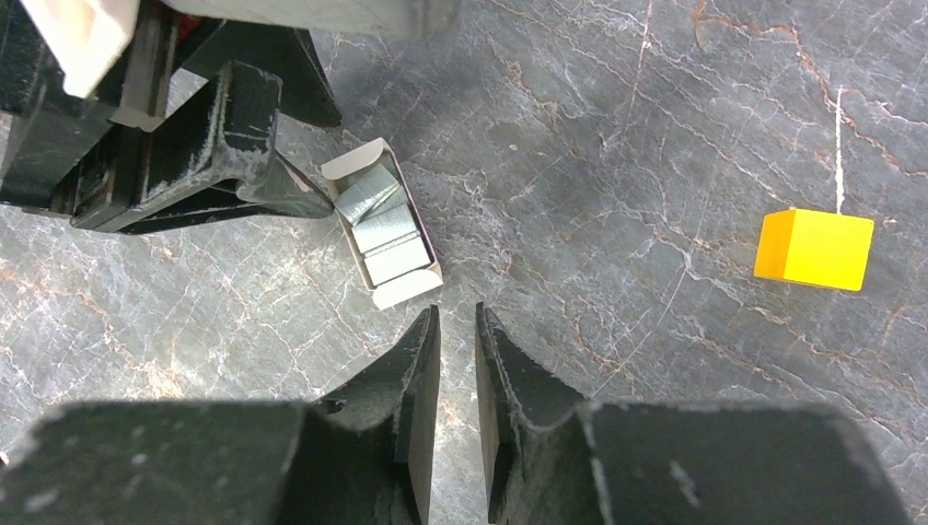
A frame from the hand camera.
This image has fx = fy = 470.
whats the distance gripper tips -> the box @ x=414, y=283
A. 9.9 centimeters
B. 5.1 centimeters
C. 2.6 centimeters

B

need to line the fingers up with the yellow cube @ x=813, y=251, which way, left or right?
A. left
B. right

B

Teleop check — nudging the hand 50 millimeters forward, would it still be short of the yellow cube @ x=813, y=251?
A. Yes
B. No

B

